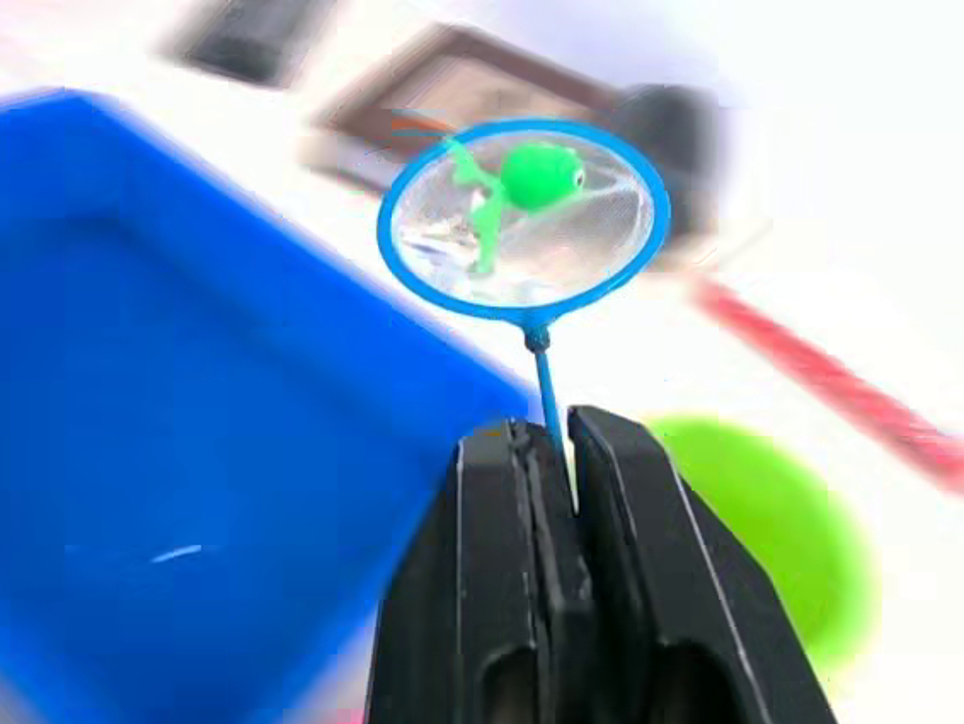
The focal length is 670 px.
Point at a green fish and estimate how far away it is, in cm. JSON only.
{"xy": [528, 179], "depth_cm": 17.7}
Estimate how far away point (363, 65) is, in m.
0.533
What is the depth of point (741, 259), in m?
0.481
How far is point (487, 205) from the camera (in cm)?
17.6
